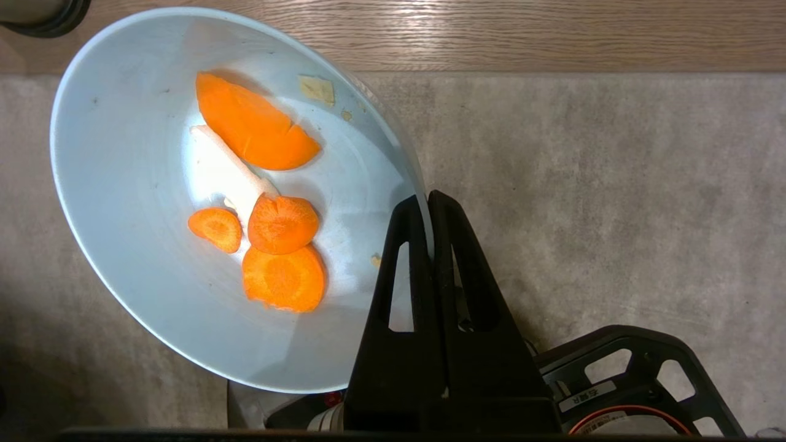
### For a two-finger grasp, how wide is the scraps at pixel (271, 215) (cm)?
2.4cm

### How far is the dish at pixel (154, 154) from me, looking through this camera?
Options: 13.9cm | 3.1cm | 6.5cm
13.9cm

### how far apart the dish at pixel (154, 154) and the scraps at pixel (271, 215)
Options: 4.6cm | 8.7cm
4.6cm

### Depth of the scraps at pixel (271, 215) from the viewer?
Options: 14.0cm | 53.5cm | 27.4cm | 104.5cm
14.0cm

